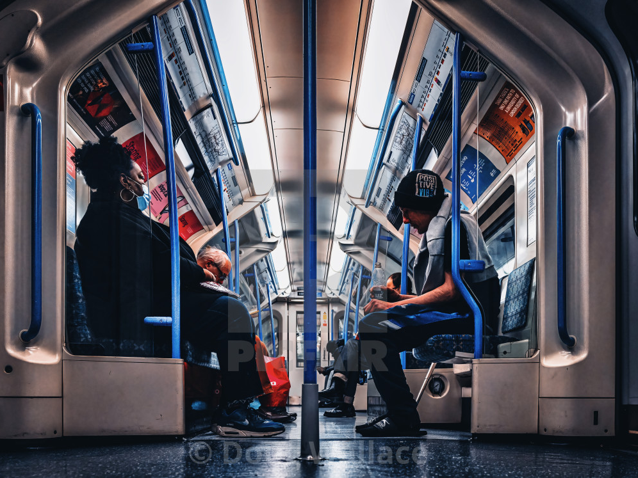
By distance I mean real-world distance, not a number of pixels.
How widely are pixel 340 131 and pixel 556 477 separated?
3.81 m

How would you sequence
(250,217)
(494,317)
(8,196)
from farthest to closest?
(250,217) > (494,317) > (8,196)

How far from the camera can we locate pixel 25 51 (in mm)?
2454

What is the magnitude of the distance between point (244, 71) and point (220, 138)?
106cm

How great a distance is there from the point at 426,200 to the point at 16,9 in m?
2.04

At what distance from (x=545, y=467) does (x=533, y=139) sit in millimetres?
2148

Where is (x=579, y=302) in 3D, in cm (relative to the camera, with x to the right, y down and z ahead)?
(116, 28, 267)

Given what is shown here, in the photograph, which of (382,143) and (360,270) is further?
(360,270)

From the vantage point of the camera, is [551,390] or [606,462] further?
[551,390]

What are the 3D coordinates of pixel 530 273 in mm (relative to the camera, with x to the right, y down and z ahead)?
(1092, 178, 3091)

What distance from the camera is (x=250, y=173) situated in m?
6.14

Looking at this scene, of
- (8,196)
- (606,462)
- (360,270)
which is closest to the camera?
(606,462)

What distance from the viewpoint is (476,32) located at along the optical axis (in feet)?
9.07

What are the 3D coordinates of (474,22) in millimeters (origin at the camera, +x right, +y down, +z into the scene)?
(715, -997, 2754)

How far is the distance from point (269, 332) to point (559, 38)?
9798mm

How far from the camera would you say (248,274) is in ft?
27.6

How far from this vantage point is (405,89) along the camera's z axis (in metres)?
4.35

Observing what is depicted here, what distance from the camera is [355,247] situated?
8.98 meters

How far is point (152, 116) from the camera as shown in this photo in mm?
3840

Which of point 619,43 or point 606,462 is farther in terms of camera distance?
point 619,43

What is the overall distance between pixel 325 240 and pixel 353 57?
559 cm

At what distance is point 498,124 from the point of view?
390cm

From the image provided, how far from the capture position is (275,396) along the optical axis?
5092mm
